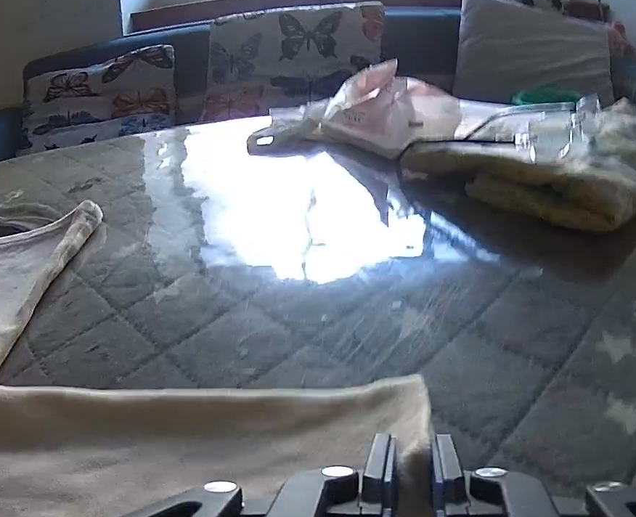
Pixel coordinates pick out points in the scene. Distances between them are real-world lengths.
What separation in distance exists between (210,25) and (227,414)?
1879 millimetres

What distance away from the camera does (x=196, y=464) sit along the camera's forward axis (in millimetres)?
168

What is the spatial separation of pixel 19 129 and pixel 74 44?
0.42 meters

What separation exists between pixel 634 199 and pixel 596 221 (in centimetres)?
3.7

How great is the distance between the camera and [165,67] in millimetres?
1814

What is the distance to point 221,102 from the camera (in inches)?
71.90

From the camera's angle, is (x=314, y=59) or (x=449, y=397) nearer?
(x=449, y=397)

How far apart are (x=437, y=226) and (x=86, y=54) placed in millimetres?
1954

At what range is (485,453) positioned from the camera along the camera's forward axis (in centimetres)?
18.6

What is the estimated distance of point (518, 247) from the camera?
321 millimetres

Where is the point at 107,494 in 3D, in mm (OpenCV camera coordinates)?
(-80, 82, 173)

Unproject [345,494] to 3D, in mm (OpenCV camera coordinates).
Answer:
(4, 44, 94)

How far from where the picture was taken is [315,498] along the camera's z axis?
84mm

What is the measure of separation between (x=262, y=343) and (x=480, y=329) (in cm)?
10.6

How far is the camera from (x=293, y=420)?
177 millimetres

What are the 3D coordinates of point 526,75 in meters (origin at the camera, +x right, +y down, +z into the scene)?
(0.709, -0.664, 1.736)

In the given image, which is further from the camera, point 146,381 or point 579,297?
point 579,297

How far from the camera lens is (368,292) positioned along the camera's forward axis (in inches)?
11.39

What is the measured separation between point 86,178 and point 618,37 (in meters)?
2.14

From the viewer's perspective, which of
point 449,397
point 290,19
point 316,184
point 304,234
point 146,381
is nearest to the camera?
point 449,397

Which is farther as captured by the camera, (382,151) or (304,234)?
(382,151)

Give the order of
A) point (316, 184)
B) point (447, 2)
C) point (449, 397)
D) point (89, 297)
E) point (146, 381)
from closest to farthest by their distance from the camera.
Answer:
point (449, 397) < point (146, 381) < point (89, 297) < point (316, 184) < point (447, 2)

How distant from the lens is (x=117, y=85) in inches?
70.32
